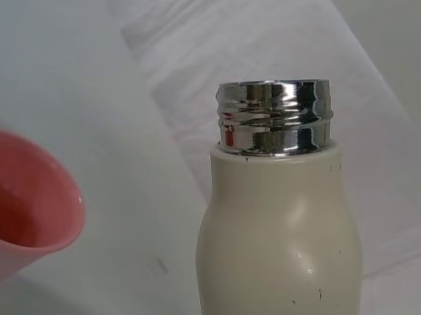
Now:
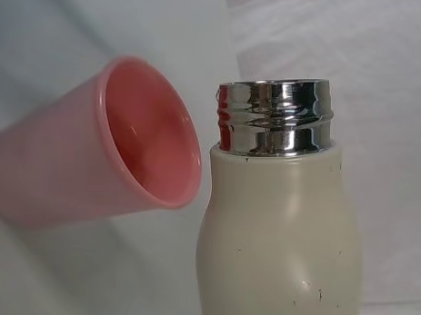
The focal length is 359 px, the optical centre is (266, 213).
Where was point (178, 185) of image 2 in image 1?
[62, 225]
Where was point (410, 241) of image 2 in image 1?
[362, 213]
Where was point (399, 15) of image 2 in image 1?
[289, 10]
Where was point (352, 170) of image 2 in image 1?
hidden
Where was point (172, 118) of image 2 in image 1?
[42, 166]
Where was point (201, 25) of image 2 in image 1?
[101, 72]
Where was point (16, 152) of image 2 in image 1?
out of view
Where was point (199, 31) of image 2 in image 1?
[101, 78]
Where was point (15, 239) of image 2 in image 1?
out of view
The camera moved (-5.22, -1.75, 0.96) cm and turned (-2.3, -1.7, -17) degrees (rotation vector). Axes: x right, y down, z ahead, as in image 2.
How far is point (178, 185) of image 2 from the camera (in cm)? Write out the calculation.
Match in image 1: (62, 225)
Lens distortion: small
Corrected for the turn = (62, 225) rotated by (2.3, 1.7, 17) degrees = (83, 153)
Disparity in x = 83 − 178 = -95 px
Pixels from centre = 83 − 266 = -183 px
Depth = (focal length × move right − pixels from centre × move ahead) / disparity = (359 × (-5.22) − (-183) × 0.96) / (-95) = (-1873.98 − (-175.68)) / (-95) = -1698.3 / (-95) = 17.9 cm
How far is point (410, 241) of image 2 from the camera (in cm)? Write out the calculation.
Match in image 1: (362, 213)
Lens distortion: small
Corrected for the turn = (362, 213) rotated by (2.3, 1.7, 17) degrees = (371, 229)
Disparity in x = 371 − 410 = -39 px
Pixels from centre = 371 − 266 = 105 px
Depth = (focal length × move right − pixels from centre × move ahead) / disparity = (359 × (-5.22) − 105 × 0.96) / (-39) = (-1873.98 − 100.8) / (-39) = -1974.78 / (-39) = 50.6 cm
